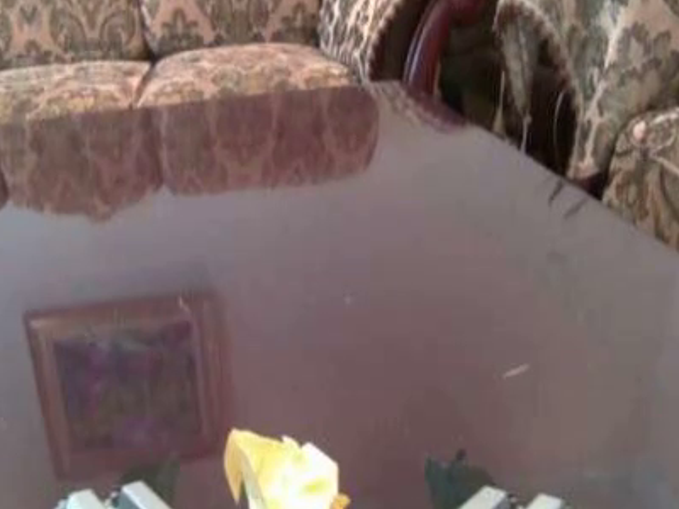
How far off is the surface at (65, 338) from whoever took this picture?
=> 0.341 m
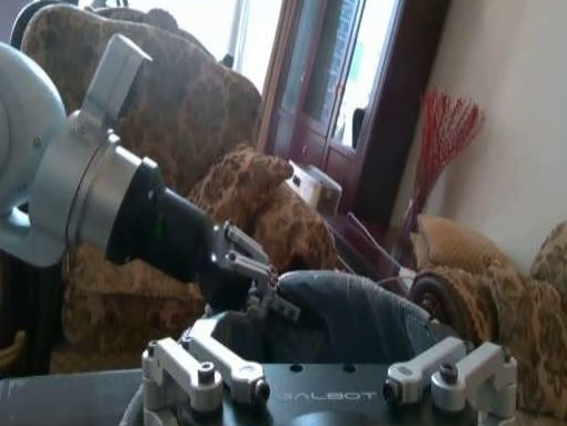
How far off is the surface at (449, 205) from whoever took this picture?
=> 2.350 m
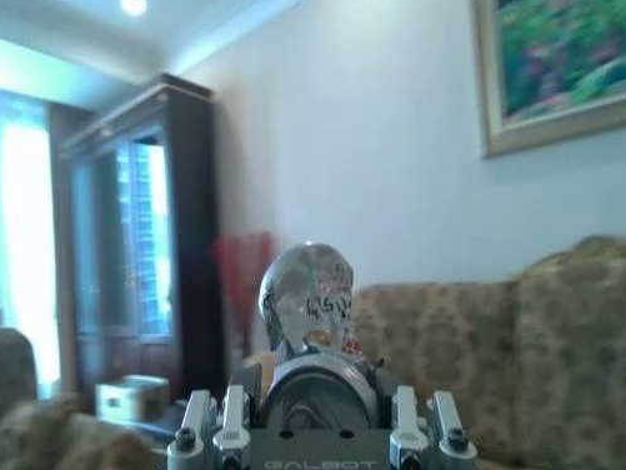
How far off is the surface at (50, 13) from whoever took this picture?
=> 2.811 m
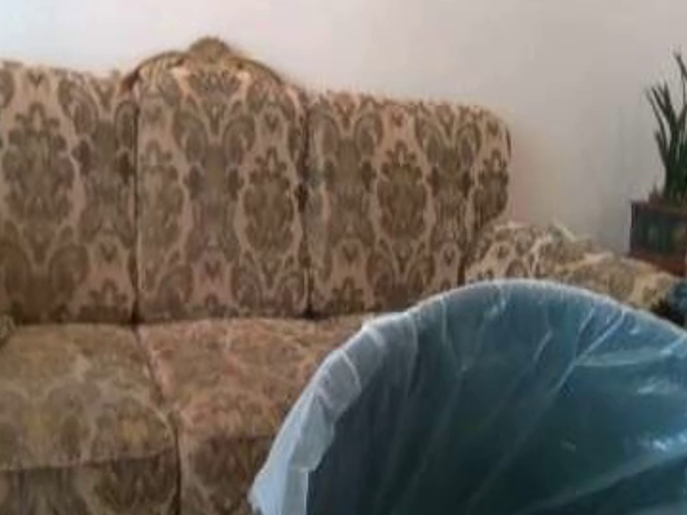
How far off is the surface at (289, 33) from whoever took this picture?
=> 2.174 m
